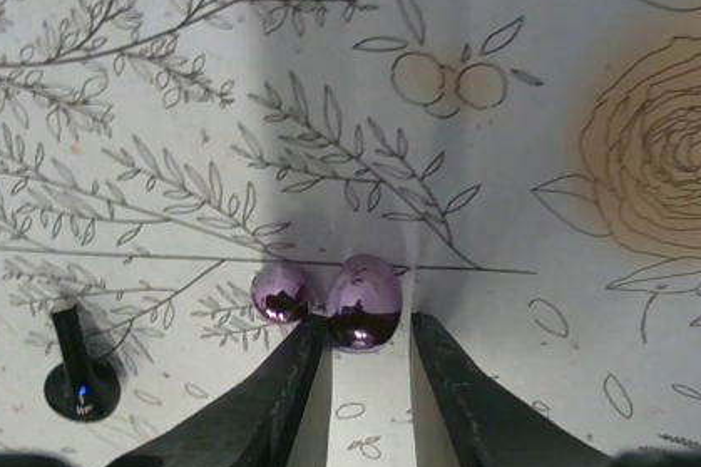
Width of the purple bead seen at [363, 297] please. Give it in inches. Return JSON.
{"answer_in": 0.6}
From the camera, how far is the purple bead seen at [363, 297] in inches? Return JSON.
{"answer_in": 5.5}
